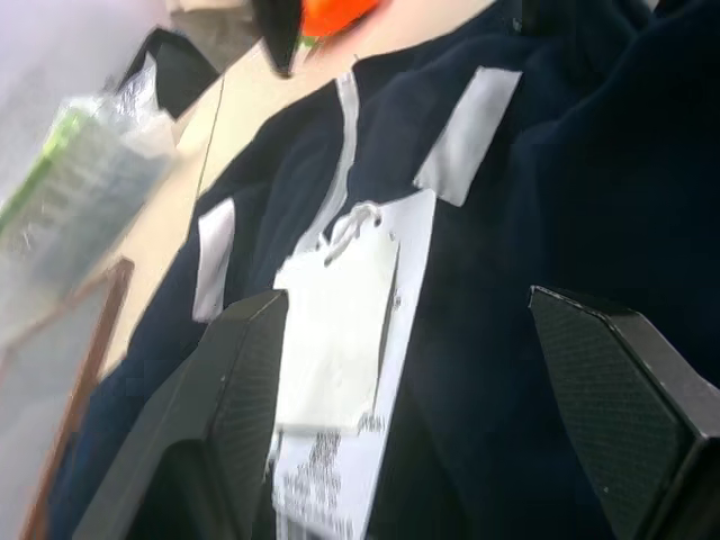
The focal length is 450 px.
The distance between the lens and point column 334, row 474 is 0.130 m.
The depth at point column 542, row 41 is 0.189 m.
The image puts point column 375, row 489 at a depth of 0.119 m.
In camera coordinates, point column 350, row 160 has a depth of 0.253 m.
